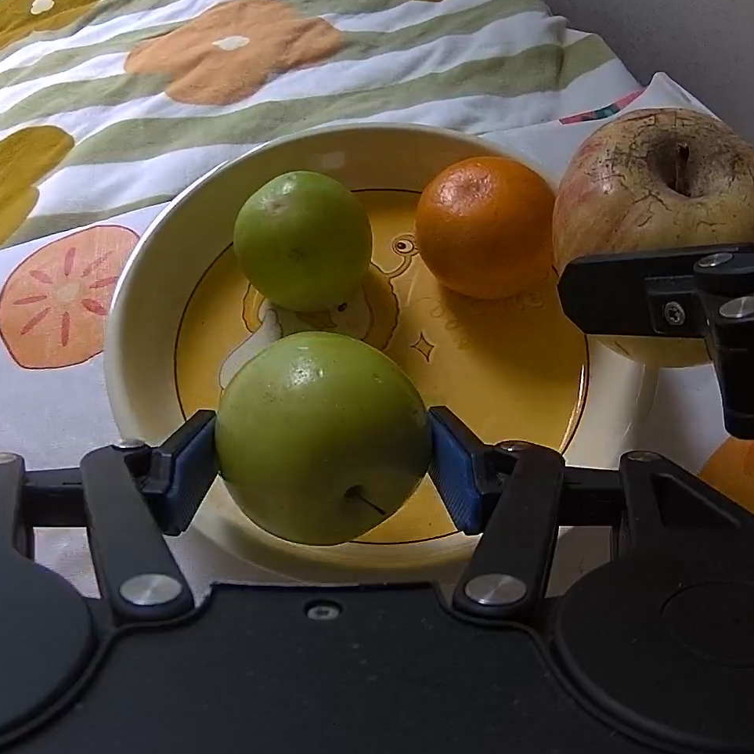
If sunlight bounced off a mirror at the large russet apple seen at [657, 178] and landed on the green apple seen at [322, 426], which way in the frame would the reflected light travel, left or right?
Left

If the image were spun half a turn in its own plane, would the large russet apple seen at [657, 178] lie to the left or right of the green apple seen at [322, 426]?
Left

